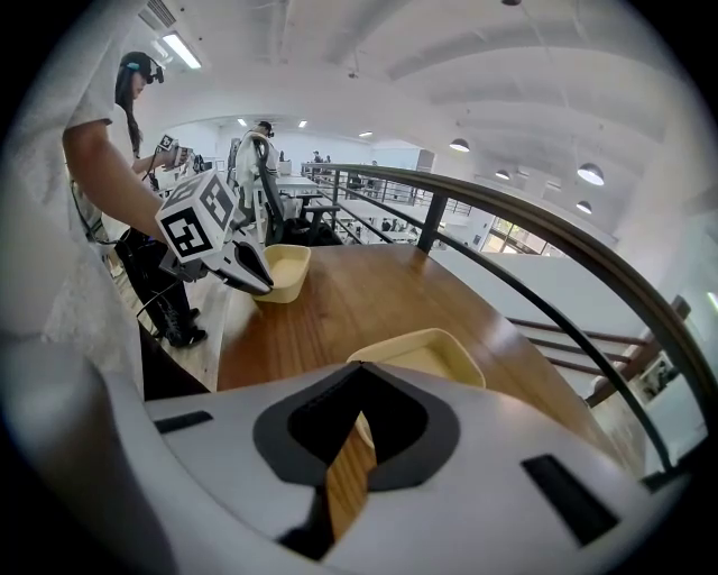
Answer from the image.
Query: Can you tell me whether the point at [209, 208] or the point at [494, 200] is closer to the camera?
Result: the point at [209, 208]
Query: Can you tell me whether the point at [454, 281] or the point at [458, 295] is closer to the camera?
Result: the point at [458, 295]
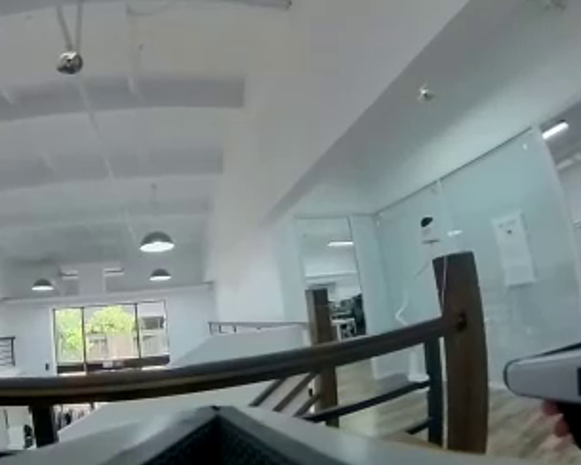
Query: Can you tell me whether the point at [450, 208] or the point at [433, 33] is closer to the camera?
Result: the point at [433, 33]
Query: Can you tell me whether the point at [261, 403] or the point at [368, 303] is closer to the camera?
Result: the point at [261, 403]
